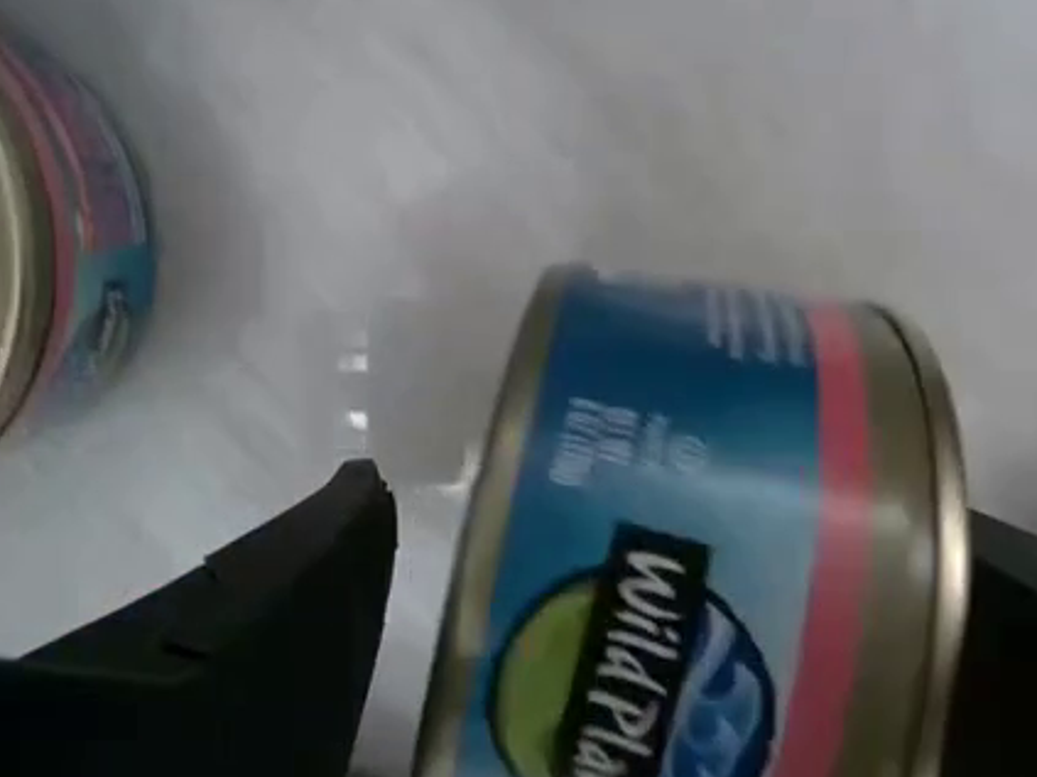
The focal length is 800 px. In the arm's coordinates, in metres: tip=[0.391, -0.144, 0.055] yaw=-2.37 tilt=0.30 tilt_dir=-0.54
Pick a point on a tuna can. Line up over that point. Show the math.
Tuna can: pixel (707, 616)
Where the gripper would land: (610, 502)
Error right in the picture ≈ 0.008 m
Error up in the picture ≈ -0.001 m
Picture right, in the arm's axes = (cos(yaw), sin(yaw)) = (cos(-2.37), sin(-2.37)) = (-0.717, -0.697)
Picture up, in the arm's axes = (-sin(yaw), cos(yaw)) = (0.697, -0.717)
Move = error right * picture right + error up * picture up = 0.008 * (-0.717, -0.697) + (-0.001) * (0.697, -0.717) = (-0.006, -0.005) m
New position = tip + move = (0.391, -0.144) + (-0.006, -0.005) = (0.385, -0.149) m
Distance to move = sqrt((-0.006)^2 + (-0.005)^2) = 0.008 m
Already lined up (within 0.02 m)? 0.008 < 0.02, so yes
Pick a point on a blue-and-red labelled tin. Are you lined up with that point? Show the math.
Blue-and-red labelled tin: pixel (74, 150)
Where the gripper would land: (610, 502)
Error right in the picture ≈ -0.079 m
Error up in the picture ≈ 0.051 m
Picture right, in the arm's axes = (cos(yaw), sin(yaw)) = (cos(-2.37), sin(-2.37)) = (-0.717, -0.697)
Picture up, in the arm's axes = (-sin(yaw), cos(yaw)) = (0.697, -0.717)
Move = error right * picture right + error up * picture up = -0.079 * (-0.717, -0.697) + 0.051 * (0.697, -0.717) = (0.092, 0.018) m
New position = tip + move = (0.391, -0.144) + (0.092, 0.018) = (0.483, -0.126) m
Distance to move = sqrt(0.092^2 + 0.018^2) = 0.094 m
Lined up (within 0.02 m)? 0.094 >= 0.02, so no
